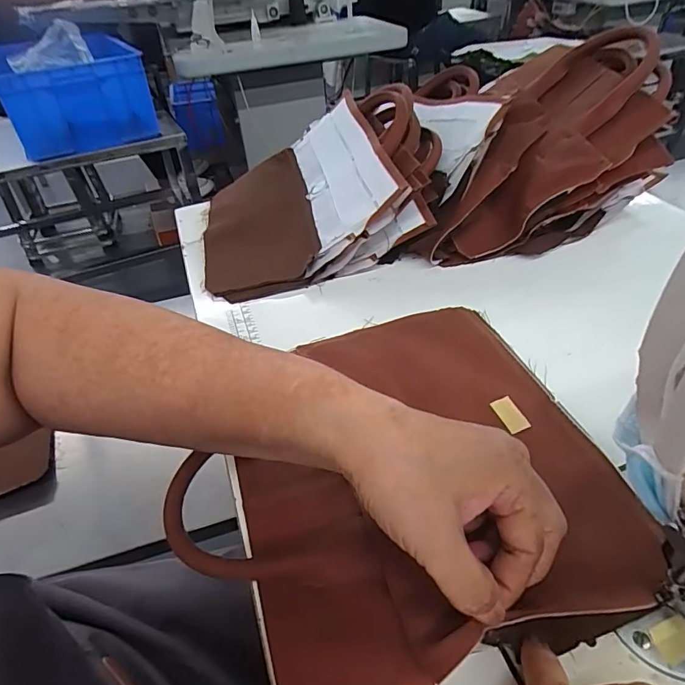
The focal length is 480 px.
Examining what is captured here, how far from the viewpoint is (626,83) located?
1.486 feet

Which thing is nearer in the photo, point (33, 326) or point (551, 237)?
point (33, 326)

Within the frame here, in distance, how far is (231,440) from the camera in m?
0.257

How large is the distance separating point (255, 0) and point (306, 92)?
1.113 ft

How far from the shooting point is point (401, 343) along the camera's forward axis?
387mm

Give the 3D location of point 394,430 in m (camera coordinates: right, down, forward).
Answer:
(0.024, 0.040, 0.218)

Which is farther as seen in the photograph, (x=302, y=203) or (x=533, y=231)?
(x=302, y=203)

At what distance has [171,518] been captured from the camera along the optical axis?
0.282 meters

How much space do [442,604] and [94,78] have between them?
1382 millimetres

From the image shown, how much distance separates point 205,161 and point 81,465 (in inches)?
79.46

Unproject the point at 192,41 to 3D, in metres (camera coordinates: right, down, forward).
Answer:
(-0.459, -0.921, 1.448)

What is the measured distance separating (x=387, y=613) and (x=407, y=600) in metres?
0.012

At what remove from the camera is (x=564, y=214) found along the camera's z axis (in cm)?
46.6

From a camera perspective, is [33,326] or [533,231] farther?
[533,231]

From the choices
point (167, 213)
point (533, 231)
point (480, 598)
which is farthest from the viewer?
point (167, 213)

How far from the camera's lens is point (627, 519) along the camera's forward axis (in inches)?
10.75

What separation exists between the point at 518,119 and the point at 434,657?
20.66 inches

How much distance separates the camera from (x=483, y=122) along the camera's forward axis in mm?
499

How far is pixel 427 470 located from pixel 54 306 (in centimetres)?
22.0

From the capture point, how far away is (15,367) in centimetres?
26.4

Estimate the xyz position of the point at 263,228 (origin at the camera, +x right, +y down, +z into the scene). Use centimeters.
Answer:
(-8.7, -12.6, 52.9)

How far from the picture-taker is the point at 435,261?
0.477 meters

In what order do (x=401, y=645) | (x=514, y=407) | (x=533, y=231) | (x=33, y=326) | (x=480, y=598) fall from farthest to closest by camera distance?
(x=533, y=231) → (x=514, y=407) → (x=33, y=326) → (x=401, y=645) → (x=480, y=598)
